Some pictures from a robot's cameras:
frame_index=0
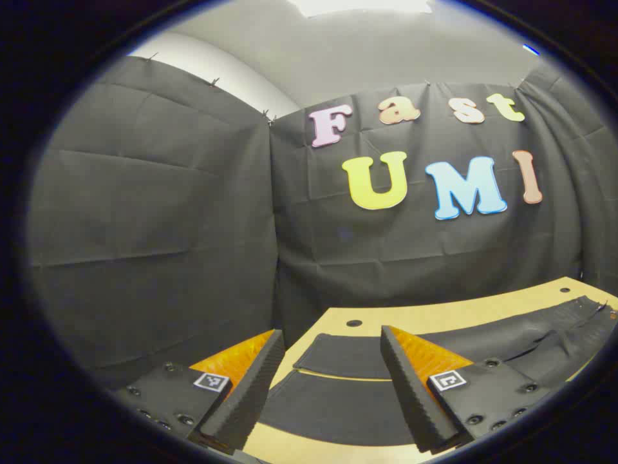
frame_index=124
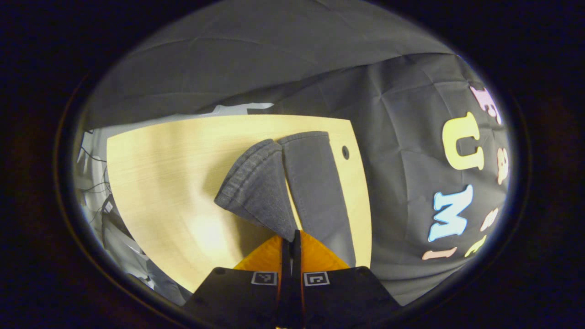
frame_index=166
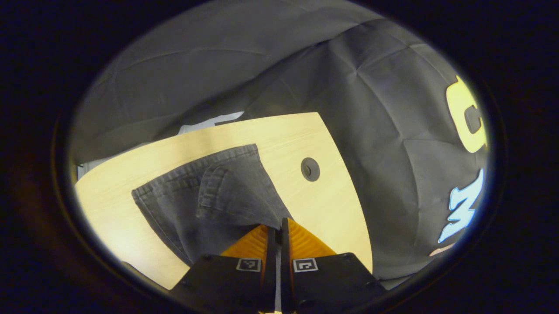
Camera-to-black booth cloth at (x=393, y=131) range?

39.7 centimetres.

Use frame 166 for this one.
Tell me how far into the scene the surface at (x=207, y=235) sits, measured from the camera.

15.4 centimetres.

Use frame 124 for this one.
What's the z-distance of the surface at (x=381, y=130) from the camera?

75.7 centimetres.

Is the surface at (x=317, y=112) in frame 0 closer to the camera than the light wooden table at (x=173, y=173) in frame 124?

No.

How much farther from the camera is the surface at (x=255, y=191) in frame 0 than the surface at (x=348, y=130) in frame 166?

83.6 centimetres.

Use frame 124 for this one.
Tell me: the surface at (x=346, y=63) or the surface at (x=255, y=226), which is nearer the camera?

The surface at (x=255, y=226).

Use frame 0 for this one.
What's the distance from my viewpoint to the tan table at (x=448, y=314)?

58.7 centimetres.

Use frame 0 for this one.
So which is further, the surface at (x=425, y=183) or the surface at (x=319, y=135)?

The surface at (x=319, y=135).

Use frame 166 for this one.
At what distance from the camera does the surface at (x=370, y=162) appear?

49.5 centimetres.

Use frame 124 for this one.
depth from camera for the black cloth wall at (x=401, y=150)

67.4 centimetres.

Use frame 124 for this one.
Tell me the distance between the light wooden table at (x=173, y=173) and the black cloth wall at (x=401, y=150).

97.9 centimetres.

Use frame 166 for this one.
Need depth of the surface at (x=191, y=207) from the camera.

16.4 centimetres.

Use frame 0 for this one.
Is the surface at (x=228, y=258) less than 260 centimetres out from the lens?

Yes.

